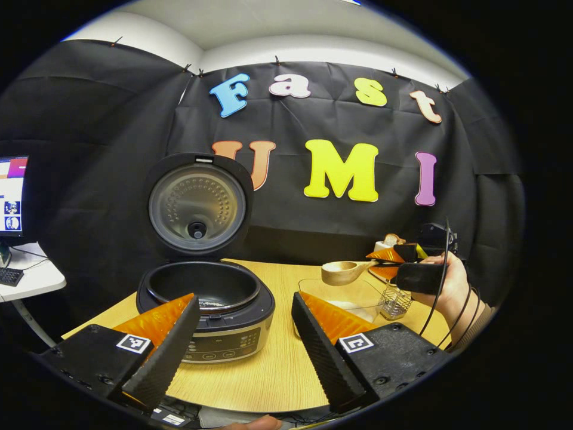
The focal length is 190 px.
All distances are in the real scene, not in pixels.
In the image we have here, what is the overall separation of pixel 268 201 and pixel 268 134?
370 millimetres

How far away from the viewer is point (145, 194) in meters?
0.254

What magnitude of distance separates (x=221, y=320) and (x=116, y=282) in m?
0.854

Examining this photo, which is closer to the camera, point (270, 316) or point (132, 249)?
point (270, 316)

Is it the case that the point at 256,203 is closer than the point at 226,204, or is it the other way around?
the point at 226,204

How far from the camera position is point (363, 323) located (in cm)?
8.9

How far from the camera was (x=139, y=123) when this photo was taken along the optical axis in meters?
0.629

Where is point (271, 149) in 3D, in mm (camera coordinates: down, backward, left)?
(-342, -816, 60)

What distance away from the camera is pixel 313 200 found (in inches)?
31.10

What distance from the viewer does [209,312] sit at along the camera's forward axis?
183mm

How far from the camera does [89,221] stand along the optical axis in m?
0.469

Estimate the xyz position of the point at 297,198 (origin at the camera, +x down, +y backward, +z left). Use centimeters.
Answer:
(-7.8, -79.7, -4.8)

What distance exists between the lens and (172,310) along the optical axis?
95 mm

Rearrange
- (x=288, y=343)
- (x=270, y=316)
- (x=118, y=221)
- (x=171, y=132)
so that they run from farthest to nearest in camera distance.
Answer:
(x=171, y=132), (x=118, y=221), (x=288, y=343), (x=270, y=316)

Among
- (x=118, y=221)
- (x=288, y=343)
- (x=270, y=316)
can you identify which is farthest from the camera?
(x=118, y=221)

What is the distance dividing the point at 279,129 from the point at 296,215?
0.461 metres

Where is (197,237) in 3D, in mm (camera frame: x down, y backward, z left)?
(50, -334, 170)

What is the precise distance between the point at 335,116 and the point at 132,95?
1020 millimetres

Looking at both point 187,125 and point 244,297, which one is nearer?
point 244,297

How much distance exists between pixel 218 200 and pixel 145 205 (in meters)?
0.140

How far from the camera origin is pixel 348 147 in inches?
29.41

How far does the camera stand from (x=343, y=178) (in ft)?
2.498

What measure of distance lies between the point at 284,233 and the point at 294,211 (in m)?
0.115
